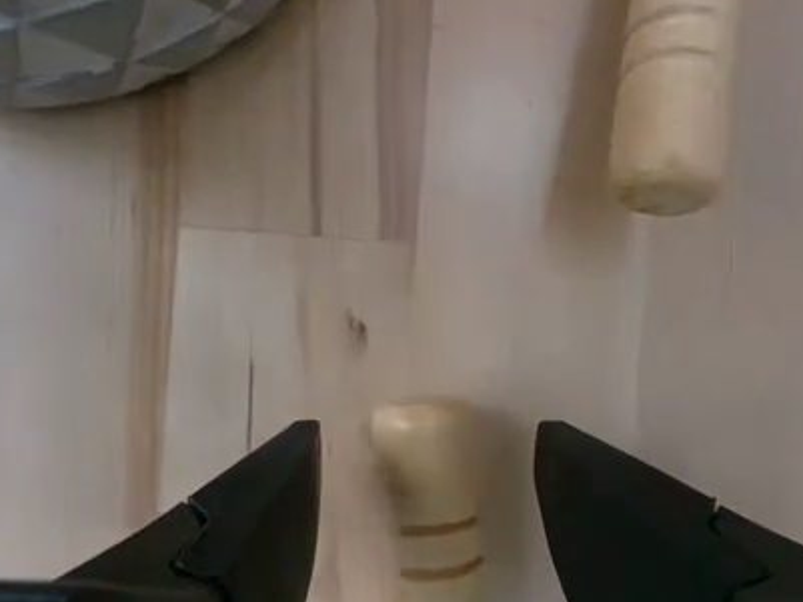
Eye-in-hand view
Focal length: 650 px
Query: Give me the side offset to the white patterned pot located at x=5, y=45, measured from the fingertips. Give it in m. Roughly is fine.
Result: Probably 0.06 metres left.
